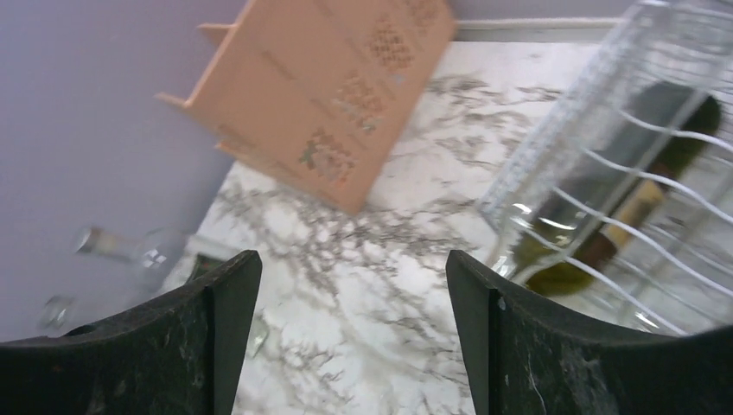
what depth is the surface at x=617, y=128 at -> It's about 319 mm away.
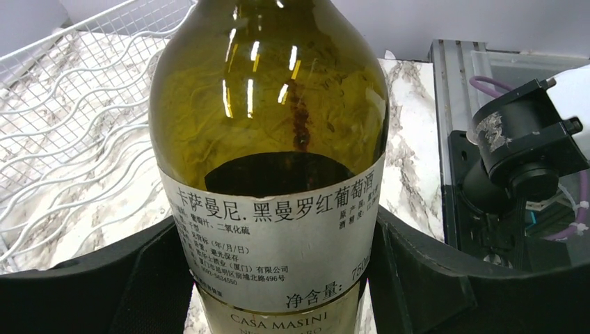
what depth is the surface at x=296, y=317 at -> It's about 98 mm away.
